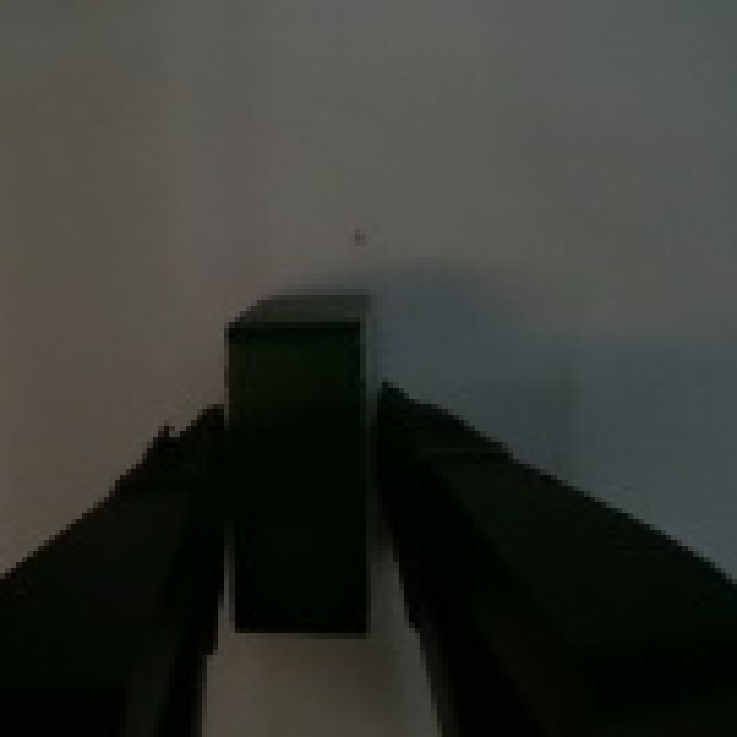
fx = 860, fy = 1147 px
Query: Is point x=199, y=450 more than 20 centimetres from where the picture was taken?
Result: No
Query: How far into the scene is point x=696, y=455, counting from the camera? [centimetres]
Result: Roughly 16.5 centimetres
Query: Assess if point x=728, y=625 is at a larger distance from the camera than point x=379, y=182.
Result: No
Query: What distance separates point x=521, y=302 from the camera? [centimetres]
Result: Roughly 16.3 centimetres
